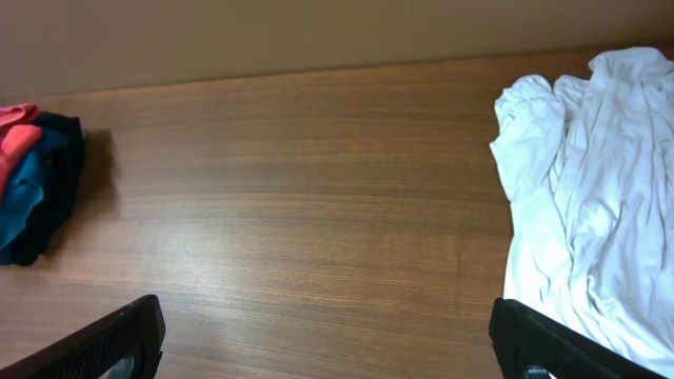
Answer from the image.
How far does the point at 389,84 lie from the point of view of this shot? Use inches.
21.7 inches.
Is the camera closer to the point at 543,363 than to the point at 344,305? Write 1 for yes and 0 for no.
1
Which is further into the scene, the point at 151,147 or the point at 342,38?
The point at 151,147.
What is the true 3D distance from the point at 543,363 to the point at 344,305? Use inches.
14.5 inches.
How far would I have to move to get from the point at 342,38 to the point at 389,84 in a straight line? Use inches.
4.0 inches.
I need to know if the point at 156,178 is closer than 52 inches to the camera. Write 1 for yes and 0 for no.
1
How far into the scene is the point at 196,271, counting from the camera? Use inches.
19.2 inches.
